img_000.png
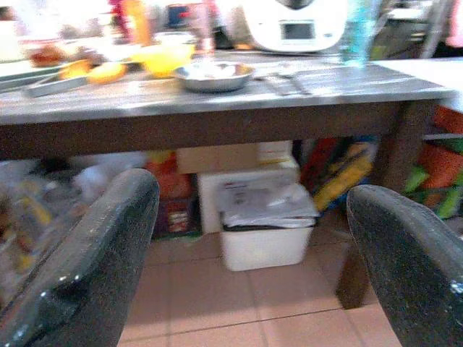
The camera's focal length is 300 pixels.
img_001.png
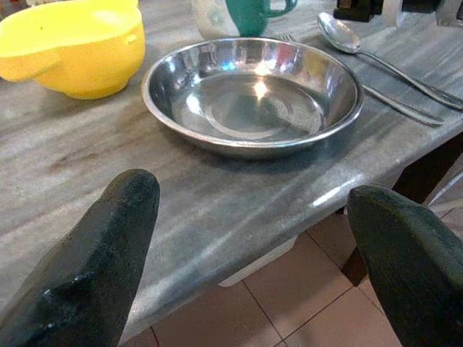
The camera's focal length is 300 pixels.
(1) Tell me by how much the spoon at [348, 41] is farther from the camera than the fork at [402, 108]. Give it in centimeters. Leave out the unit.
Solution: 8.1
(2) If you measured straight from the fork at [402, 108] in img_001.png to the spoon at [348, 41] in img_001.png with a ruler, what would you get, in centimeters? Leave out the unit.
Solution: 12.5
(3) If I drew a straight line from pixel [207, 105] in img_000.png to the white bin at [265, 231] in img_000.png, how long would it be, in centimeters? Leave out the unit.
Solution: 58.4
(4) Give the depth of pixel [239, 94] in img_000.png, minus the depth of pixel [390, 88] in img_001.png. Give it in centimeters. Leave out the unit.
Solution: 25.0
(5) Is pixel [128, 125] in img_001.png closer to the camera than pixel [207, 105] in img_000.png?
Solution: Yep
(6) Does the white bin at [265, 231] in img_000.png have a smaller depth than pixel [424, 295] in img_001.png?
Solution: Nope
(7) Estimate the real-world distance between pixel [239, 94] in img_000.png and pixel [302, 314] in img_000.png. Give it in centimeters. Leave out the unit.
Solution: 75.5
